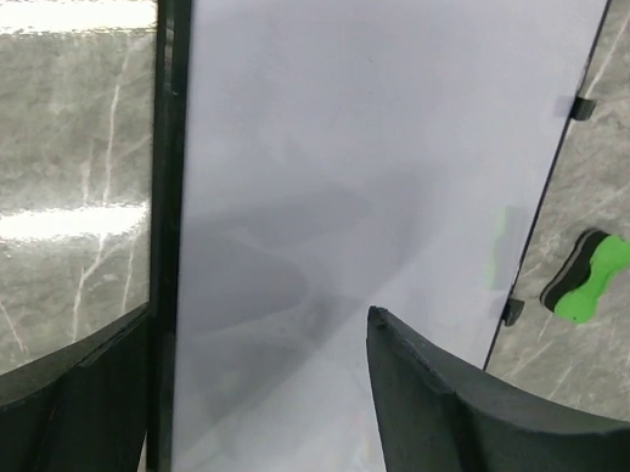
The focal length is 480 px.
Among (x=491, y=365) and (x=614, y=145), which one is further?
(x=491, y=365)

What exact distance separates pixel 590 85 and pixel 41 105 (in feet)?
1.145

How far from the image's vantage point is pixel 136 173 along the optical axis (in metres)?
0.288

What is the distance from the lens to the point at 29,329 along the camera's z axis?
30.6 cm

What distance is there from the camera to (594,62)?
1.085 ft

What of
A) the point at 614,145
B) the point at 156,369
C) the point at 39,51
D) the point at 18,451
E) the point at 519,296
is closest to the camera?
the point at 18,451

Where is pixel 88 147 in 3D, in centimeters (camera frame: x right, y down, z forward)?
(-13.5, -5.2, 27.6)

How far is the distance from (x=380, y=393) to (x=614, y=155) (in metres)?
0.322

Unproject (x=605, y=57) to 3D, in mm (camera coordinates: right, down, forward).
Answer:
(191, -117, 331)

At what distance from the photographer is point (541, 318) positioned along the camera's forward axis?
15.81 inches

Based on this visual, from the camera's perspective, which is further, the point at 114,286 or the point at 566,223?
the point at 566,223

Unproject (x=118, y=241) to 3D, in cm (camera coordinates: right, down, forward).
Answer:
(-12.7, 0.4, 30.0)

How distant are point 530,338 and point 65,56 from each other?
399 millimetres

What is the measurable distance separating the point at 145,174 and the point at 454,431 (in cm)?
26.0

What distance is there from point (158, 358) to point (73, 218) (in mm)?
212

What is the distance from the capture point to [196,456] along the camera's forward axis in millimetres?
133

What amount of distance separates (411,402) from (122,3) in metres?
0.257

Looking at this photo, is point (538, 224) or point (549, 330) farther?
point (549, 330)

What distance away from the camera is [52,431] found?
76mm

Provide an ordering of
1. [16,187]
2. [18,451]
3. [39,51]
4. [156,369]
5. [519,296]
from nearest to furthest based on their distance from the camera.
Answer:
[18,451], [156,369], [39,51], [16,187], [519,296]

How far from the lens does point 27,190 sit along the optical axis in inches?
10.88

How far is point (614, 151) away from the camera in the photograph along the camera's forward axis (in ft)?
1.178

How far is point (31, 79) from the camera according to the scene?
0.257 metres
